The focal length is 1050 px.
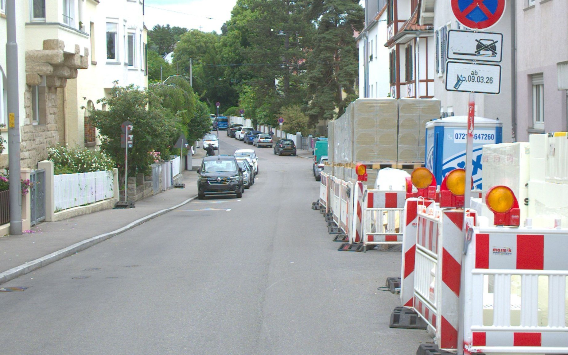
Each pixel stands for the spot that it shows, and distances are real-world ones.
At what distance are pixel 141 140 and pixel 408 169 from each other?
16.5m

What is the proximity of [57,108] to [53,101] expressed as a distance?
46 centimetres

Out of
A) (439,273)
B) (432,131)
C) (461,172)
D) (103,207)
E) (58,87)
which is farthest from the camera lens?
(58,87)

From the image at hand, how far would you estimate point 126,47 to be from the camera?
45085 millimetres

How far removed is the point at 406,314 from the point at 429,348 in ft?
4.25

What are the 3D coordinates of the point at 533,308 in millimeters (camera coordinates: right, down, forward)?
(2156, 1124, 9091)

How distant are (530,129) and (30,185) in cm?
1176

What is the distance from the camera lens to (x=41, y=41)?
31.3m

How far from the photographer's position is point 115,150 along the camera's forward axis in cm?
3913

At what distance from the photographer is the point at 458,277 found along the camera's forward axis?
777 cm

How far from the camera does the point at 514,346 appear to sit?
7.61 metres

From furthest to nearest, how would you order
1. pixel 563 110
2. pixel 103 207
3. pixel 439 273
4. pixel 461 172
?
1. pixel 103 207
2. pixel 563 110
3. pixel 461 172
4. pixel 439 273

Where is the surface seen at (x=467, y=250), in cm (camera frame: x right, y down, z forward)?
(135, 54, 776)

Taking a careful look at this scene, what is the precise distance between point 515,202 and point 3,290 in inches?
279

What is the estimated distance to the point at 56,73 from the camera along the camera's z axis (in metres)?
31.4

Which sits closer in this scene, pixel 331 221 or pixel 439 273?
pixel 439 273

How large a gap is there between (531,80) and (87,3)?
16.0 metres

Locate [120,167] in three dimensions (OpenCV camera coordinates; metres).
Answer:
(-5.47, -0.34, 35.15)

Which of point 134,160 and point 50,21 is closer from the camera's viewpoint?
point 50,21

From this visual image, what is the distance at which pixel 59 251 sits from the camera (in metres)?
18.1

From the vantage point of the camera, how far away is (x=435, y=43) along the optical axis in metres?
46.6

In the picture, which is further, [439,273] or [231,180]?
[231,180]

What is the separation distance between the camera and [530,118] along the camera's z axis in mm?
25278
